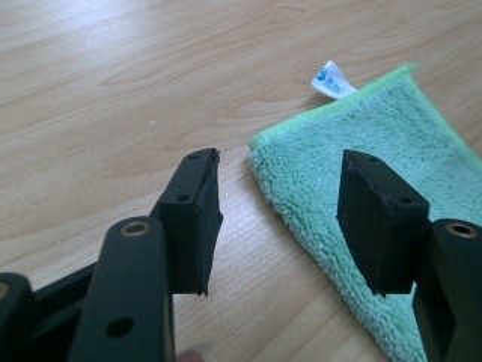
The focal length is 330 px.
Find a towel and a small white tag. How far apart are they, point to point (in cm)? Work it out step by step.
Towel: at (384, 122), depth ≈ 19.6 cm
Small white tag: at (330, 83), depth ≈ 19.6 cm
Gap across the image ≈ 4.0 cm
Depth gap = 19.6 − 19.6 = 0.0 cm
Straight-line distance = √(gap across the image² + depth gap²) = √(4.0² + 0.0²) = 4.0 cm
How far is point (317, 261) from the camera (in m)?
0.155
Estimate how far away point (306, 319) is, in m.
0.145
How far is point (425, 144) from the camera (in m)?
0.194
